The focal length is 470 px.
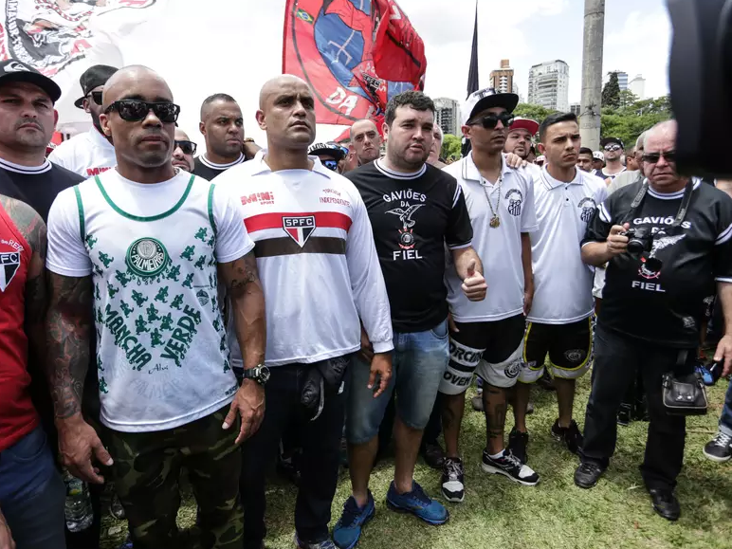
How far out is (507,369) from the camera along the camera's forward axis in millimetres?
3381

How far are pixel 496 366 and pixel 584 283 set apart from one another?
970mm

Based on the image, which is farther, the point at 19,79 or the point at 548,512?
the point at 548,512

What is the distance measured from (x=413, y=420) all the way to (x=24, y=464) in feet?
6.70

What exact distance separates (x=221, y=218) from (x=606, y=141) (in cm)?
888

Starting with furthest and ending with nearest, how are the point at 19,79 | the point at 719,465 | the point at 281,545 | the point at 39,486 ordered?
the point at 719,465, the point at 281,545, the point at 19,79, the point at 39,486

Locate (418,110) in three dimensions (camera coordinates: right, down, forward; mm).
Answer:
(314, -988, 2821)

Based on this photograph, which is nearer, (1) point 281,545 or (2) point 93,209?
(2) point 93,209

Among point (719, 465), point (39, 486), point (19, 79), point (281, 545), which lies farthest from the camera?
point (719, 465)

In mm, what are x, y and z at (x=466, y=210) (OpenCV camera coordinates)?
(628, -401, 2971)

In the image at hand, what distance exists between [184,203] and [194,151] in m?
2.58

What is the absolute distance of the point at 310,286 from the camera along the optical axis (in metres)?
2.27

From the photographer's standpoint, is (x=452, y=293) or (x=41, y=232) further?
(x=452, y=293)

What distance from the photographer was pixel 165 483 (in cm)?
200

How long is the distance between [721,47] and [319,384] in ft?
6.56

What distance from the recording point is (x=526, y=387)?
3.68 metres

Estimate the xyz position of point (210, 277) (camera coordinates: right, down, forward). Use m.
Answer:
(-0.66, 0.01, 1.95)

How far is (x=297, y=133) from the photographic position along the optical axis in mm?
2324

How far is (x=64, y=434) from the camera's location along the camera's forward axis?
1.80m

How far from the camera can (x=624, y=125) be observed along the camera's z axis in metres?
28.8

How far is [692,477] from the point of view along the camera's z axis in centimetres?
352

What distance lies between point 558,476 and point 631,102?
138 ft

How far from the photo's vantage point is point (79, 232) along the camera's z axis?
1773 mm
